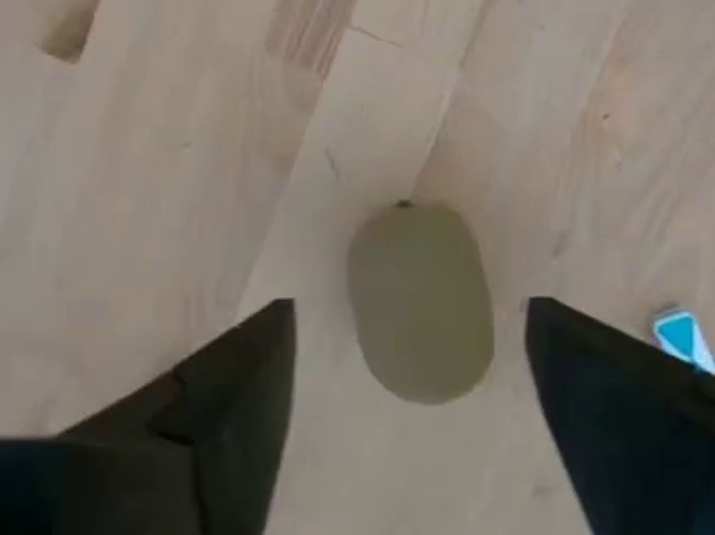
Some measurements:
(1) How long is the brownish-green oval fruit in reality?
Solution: about 73 millimetres
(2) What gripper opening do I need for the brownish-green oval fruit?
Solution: about 47 millimetres
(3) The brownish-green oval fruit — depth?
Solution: about 191 millimetres
